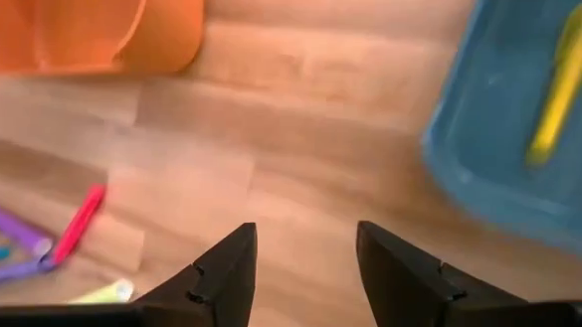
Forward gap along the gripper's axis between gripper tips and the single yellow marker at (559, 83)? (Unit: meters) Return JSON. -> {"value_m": 0.086}
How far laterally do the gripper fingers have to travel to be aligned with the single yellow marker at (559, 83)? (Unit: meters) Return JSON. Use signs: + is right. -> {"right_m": 0.141}
